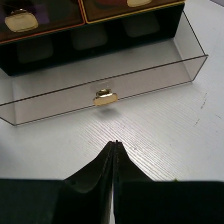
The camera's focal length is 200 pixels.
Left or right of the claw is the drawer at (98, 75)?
left
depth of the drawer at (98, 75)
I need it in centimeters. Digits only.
37.5
